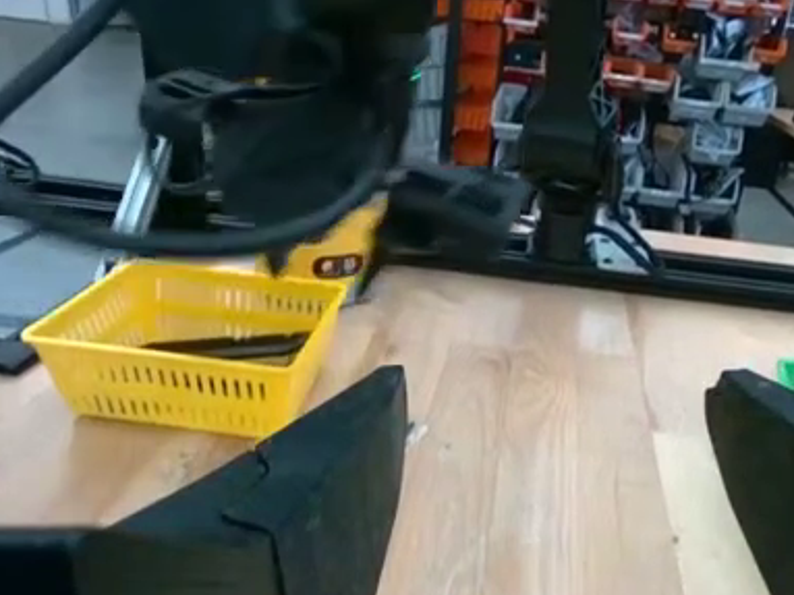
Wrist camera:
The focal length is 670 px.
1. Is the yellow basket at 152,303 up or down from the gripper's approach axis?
down
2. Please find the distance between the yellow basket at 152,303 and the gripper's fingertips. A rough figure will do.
16 in
